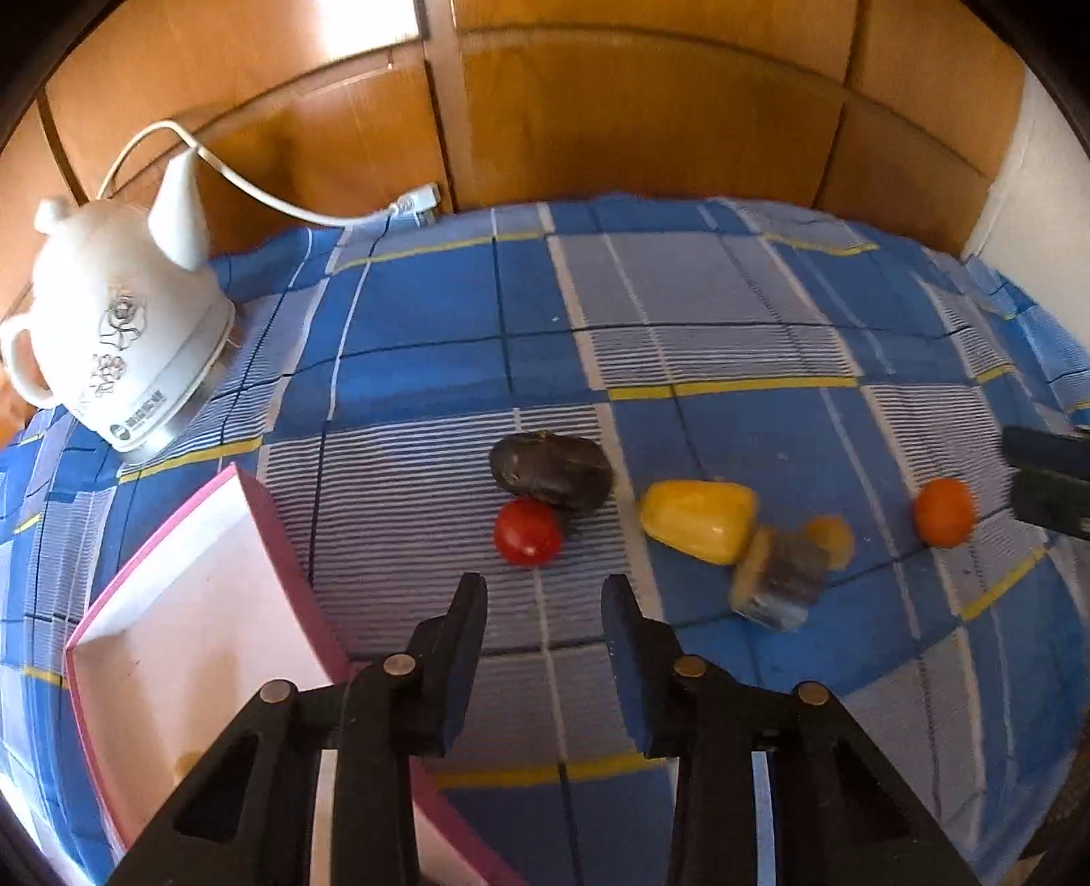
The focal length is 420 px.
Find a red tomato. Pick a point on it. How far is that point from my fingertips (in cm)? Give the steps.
Where the fingertips would meet: at (540, 584), depth ≈ 13.1 cm
Red tomato: at (528, 536), depth ≈ 14.2 cm
Forward = object depth - fingertip depth = 14.2 - 13.1 = 1.1 cm
Right of the fingertips ≈ -0.4 cm
Down from the fingertips ≈ -1.4 cm
Distance = sqrt(forward^2 + right^2 + down^2) = sqrt(1.1^2 + (-0.4)^2 + (-1.4)^2) = 1.8 cm
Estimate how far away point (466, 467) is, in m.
0.178
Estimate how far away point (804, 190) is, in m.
0.306
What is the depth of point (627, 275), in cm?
24.3
